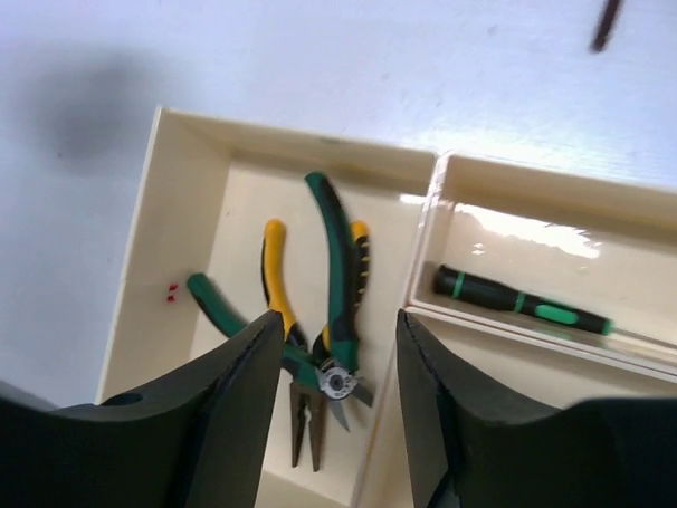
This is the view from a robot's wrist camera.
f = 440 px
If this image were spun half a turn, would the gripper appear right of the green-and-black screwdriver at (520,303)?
yes

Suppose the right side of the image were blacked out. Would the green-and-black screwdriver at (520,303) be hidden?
yes

